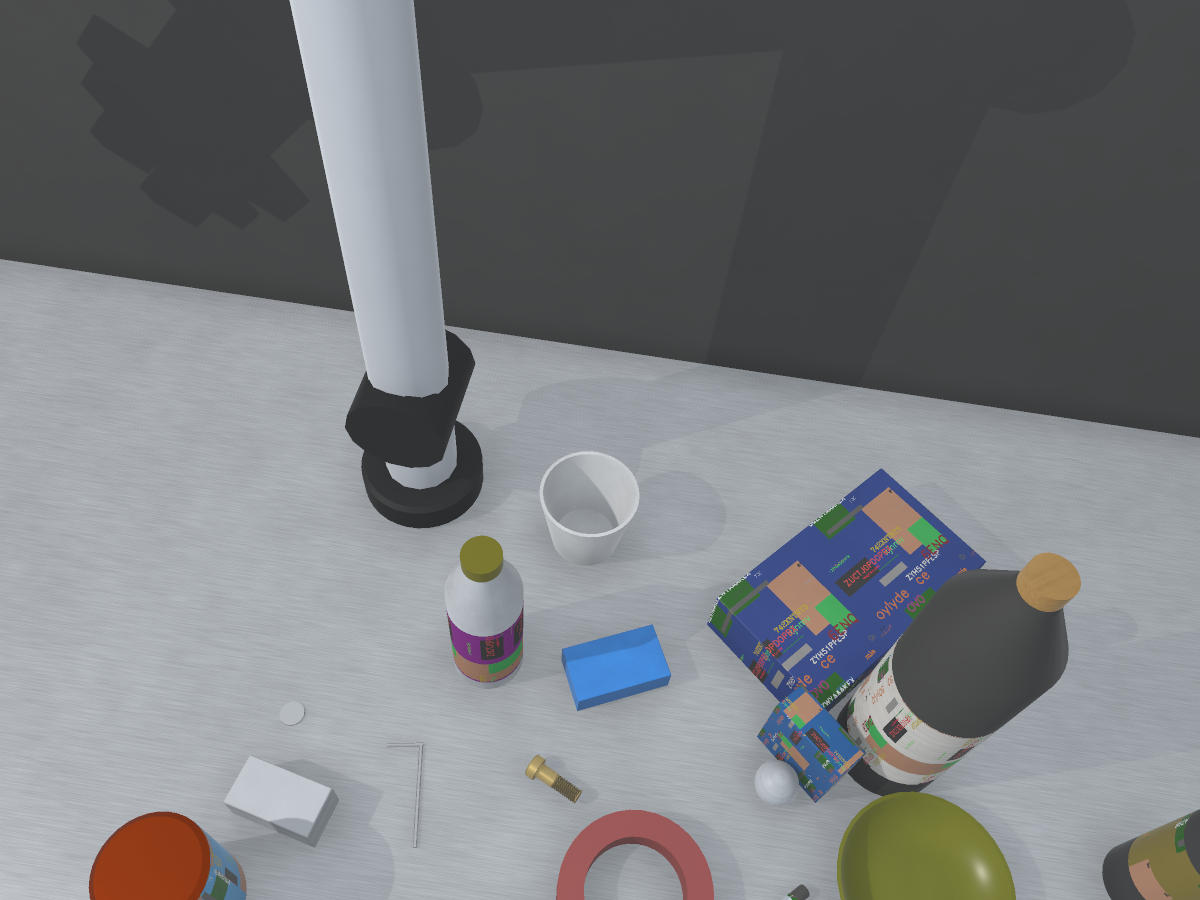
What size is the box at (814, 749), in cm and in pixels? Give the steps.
Actual span ≈ 6.8 cm
Opposite edges: (775, 707), (841, 778)
Apparent span = sqrt((841 - 775)^2 + (778 - 707)^2) = 97 px
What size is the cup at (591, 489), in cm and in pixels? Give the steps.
Actual span ≈ 9.6 cm
Opposite edges: (557, 551), (611, 456)
Apparent span = sqrt((611 - 557)^2 + (551 - 456)^2) = 109 px
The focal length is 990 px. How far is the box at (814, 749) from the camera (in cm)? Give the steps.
Distance from the camera = focal length * actual span / apparent span = 990 * 6.8 / 97 = 69.4 cm
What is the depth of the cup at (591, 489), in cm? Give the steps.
Distance from the camera = focal length * actual span / apparent span = 990 * 9.6 / 109 = 87.2 cm
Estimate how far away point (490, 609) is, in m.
0.710
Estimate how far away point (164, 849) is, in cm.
63.8
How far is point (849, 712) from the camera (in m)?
0.785
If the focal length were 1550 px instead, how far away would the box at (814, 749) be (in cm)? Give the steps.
Distance from the camera = focal length * actual span / apparent span = 1550 * 6.8 / 97 = 108.7 cm
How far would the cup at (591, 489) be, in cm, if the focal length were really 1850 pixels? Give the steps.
Distance from the camera = focal length * actual span / apparent span = 1850 * 9.6 / 109 = 162.9 cm
